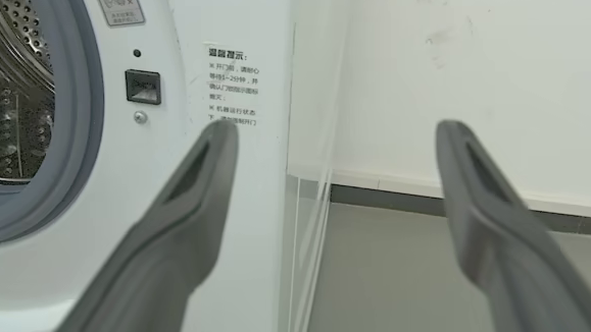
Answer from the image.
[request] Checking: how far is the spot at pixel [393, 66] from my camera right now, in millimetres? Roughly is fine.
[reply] 916 millimeters.
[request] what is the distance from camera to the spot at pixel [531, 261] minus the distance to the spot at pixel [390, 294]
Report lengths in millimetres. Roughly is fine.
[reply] -788 millimeters.
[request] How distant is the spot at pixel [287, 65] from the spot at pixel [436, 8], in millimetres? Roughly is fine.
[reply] 652 millimeters.
